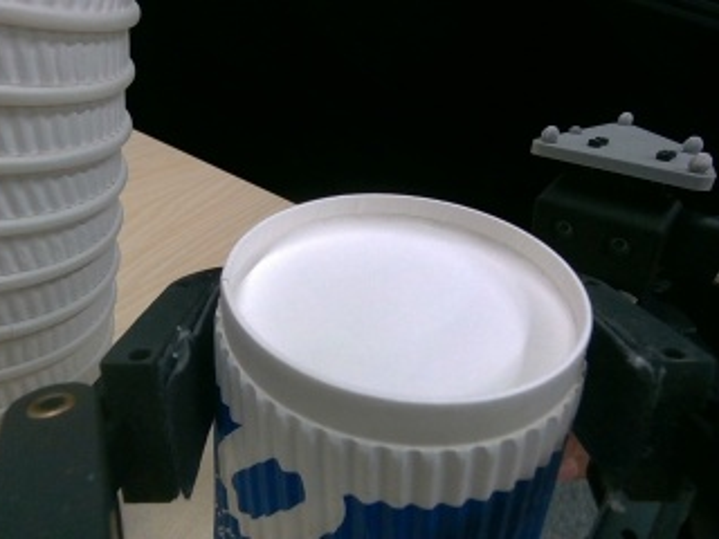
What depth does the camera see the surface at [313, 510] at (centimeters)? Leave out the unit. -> 6.8
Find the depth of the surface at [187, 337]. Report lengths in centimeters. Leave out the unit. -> 7.6
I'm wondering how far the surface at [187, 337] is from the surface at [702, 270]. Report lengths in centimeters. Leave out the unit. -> 16.4
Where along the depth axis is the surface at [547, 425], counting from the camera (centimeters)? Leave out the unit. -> 6.8
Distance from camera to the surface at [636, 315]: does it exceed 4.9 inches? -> nope
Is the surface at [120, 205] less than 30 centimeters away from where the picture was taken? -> yep
